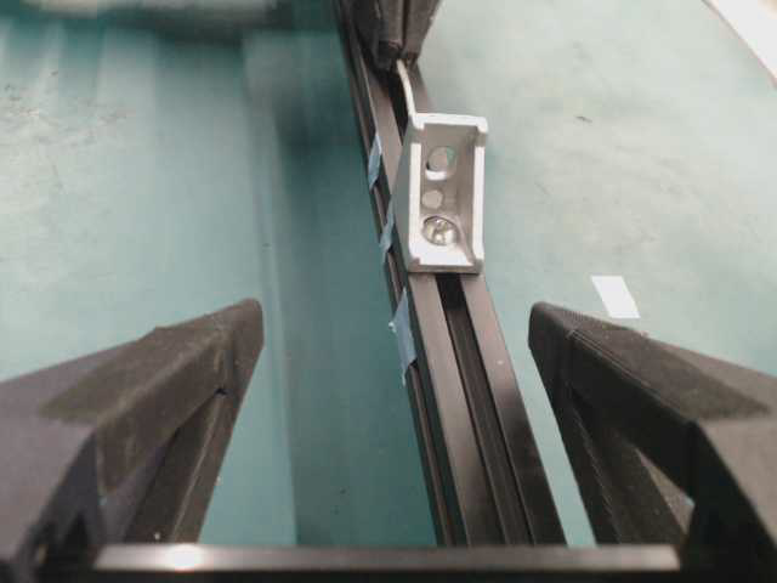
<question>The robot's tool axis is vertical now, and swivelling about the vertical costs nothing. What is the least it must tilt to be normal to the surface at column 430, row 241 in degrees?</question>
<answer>Around 6°.</answer>
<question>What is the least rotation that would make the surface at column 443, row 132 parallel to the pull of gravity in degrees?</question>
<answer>Around 8°.</answer>
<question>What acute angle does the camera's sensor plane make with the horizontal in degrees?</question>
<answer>Around 45°.</answer>
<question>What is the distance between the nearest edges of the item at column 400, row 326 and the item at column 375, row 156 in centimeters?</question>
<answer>Around 4.8 centimeters.</answer>
